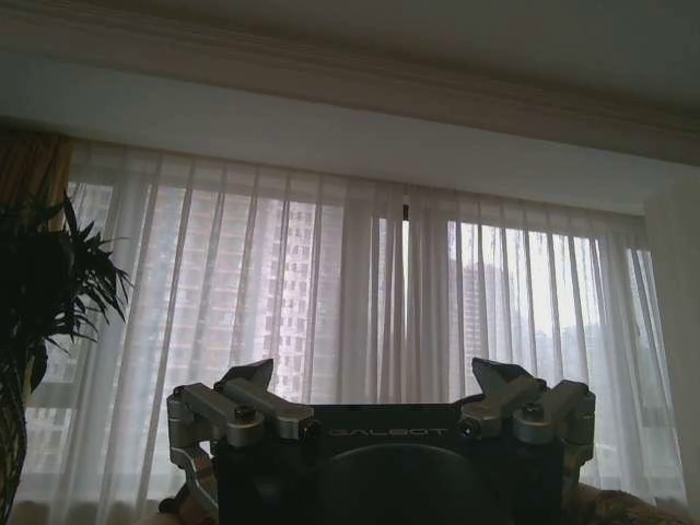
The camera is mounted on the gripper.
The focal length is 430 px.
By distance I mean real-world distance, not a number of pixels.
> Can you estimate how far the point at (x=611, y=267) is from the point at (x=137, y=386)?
9.9 ft.
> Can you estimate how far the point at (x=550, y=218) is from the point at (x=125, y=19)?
8.7 ft.
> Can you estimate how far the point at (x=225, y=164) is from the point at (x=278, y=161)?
1.2 ft.
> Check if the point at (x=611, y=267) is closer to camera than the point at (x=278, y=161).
No.
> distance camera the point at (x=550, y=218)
9.6 ft.
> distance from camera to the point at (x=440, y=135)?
6.5 ft.
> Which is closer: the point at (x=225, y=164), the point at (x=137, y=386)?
The point at (x=137, y=386).
